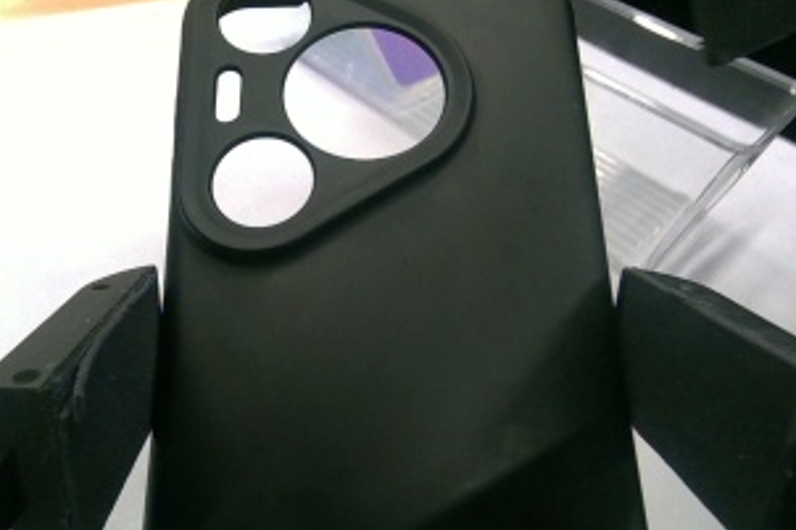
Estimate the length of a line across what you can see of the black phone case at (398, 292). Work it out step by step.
Physical size: about 7.0 cm
Edges: (167, 292), (610, 292)
Size in the image = 610 - 167 = 443 px
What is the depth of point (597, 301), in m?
0.088
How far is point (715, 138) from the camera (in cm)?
21.8
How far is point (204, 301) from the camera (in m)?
0.088
